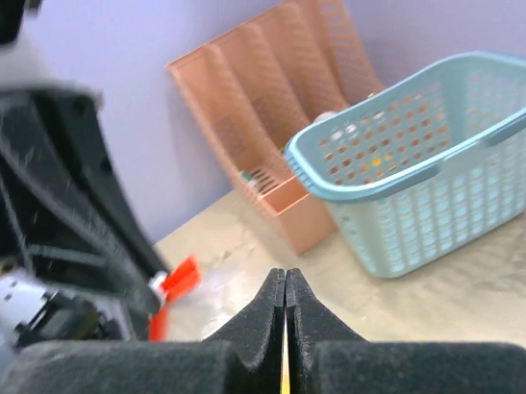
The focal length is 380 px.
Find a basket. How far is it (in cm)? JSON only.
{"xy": [426, 202], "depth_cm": 41.2}
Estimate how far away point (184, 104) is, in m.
0.74
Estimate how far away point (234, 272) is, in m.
0.63
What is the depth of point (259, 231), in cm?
68.7
